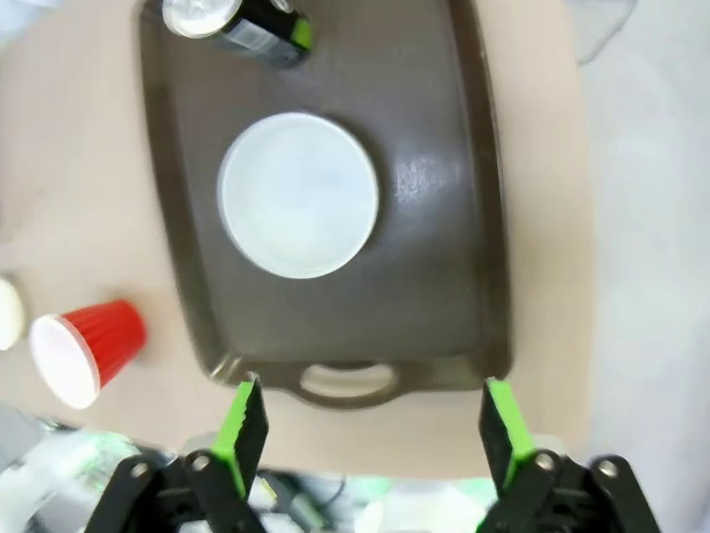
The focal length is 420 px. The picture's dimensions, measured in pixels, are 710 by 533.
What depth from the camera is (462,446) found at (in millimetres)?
369

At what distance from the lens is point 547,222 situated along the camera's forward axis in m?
0.298

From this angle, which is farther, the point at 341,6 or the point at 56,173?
the point at 56,173

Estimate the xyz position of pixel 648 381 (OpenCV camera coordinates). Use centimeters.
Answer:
(99.0, 38.4, 114.7)

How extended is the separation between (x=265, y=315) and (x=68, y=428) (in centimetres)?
77.1

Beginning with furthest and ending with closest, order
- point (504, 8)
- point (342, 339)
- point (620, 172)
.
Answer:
point (620, 172), point (342, 339), point (504, 8)

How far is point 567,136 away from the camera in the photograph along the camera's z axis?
0.277 metres

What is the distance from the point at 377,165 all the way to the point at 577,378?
0.247m

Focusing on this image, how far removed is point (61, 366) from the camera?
14.02 inches

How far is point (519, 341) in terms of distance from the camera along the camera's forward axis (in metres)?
0.328

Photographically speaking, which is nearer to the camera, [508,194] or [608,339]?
[508,194]

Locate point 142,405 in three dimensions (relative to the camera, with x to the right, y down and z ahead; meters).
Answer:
(-0.273, 0.176, 0.475)

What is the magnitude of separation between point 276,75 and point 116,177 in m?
0.207

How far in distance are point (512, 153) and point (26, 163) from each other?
0.565 m

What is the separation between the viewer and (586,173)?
0.920ft

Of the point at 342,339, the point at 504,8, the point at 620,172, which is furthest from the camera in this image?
the point at 620,172

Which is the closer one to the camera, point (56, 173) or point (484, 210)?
point (484, 210)

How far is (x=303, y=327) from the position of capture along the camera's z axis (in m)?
0.375

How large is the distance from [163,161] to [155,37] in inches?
4.74

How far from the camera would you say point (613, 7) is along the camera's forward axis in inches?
35.08

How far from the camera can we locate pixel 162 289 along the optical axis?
41.0 cm

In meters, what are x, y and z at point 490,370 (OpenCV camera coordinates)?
(0.109, 0.084, 0.322)

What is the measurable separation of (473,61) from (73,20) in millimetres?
437
